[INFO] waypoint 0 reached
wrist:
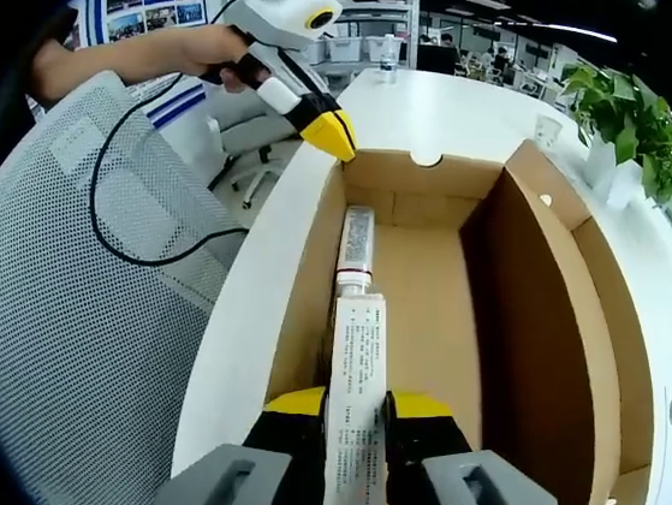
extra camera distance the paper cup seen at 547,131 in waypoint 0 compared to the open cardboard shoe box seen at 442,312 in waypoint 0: 0.19 meters.
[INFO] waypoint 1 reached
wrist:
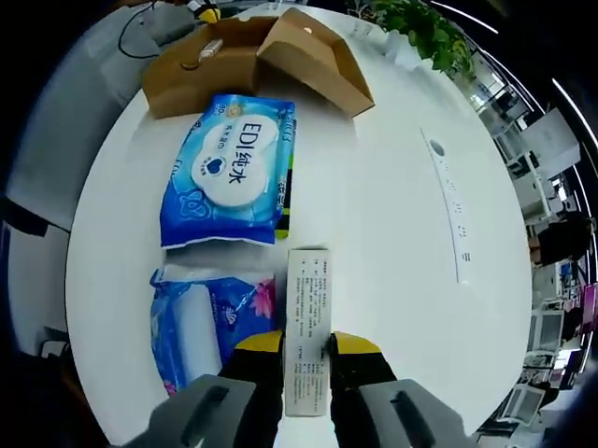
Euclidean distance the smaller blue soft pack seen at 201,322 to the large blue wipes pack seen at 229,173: 0.12 meters.
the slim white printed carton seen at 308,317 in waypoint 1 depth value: 0.11 meters.
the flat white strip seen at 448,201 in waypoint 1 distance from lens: 0.26 meters.
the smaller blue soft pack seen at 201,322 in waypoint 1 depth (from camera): 0.10 meters.
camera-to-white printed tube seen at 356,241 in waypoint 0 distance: 0.22 meters.
